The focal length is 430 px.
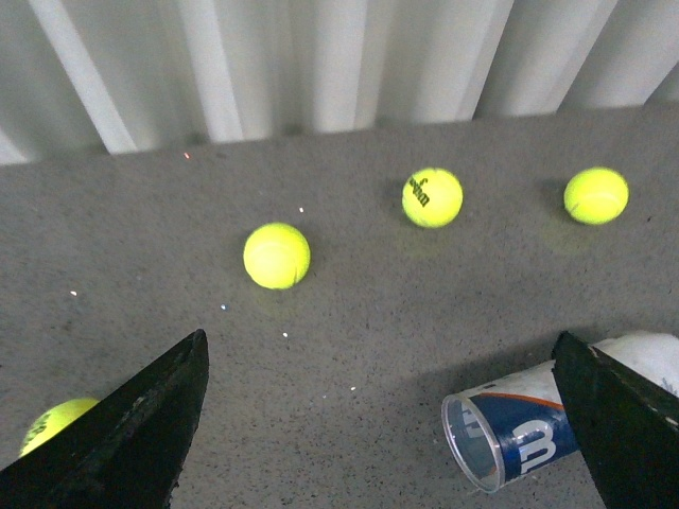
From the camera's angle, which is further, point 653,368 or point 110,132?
point 110,132

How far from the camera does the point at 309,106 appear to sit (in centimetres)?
55.6

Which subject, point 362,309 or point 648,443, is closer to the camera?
point 648,443

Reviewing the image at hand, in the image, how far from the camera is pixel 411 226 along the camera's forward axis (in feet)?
1.679

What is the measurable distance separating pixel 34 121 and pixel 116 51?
142 mm

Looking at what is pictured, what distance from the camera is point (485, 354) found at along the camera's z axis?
0.417 meters

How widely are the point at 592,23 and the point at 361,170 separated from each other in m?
0.357

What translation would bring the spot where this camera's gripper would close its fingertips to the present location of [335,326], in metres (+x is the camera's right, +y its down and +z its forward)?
(-0.012, 0.044, 0.322)

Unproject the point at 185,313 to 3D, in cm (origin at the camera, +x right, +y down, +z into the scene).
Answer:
(-15.3, 5.2, 41.8)

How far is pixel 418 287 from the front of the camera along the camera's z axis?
1.503 feet

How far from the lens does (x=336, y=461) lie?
0.350 metres

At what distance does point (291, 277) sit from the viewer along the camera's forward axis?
0.414 metres

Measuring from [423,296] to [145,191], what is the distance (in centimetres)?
35.3

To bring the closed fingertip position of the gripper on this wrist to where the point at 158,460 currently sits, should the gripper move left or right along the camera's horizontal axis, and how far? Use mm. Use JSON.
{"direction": "left", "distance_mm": 43}

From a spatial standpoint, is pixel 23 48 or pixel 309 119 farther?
pixel 309 119

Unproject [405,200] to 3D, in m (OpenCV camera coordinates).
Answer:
(0.078, -0.070, 0.498)

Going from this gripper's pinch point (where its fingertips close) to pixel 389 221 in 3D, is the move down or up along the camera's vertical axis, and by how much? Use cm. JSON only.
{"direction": "up", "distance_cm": 6.9}

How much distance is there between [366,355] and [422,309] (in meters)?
0.082

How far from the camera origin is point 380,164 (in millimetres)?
571

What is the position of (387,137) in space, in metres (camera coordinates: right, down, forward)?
(0.069, -0.176, 0.602)

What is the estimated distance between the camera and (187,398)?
0.089m

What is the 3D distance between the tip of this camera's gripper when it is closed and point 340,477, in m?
0.287

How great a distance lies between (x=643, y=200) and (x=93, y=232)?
0.697 meters

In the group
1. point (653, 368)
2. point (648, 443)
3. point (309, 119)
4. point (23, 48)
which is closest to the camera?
point (648, 443)

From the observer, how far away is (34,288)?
0.423 meters

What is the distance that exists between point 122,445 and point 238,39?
473 mm

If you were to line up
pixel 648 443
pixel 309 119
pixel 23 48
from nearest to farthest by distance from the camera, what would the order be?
pixel 648 443, pixel 23 48, pixel 309 119
